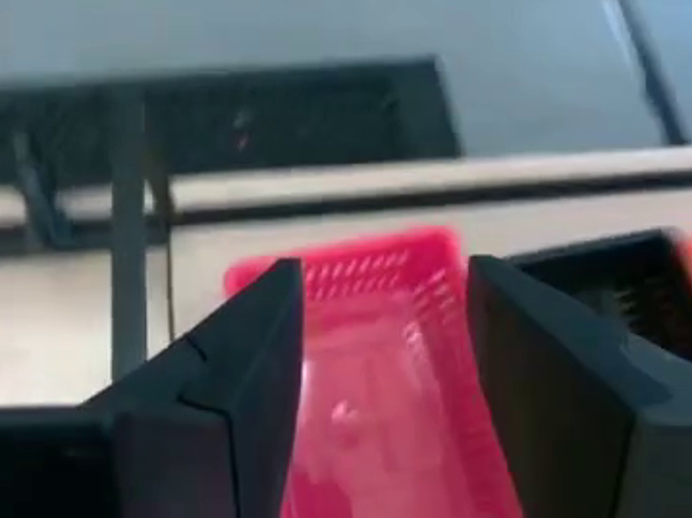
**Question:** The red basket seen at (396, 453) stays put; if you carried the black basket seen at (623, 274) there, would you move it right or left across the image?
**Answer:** Left.

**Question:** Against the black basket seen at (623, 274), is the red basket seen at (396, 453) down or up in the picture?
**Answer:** Down.

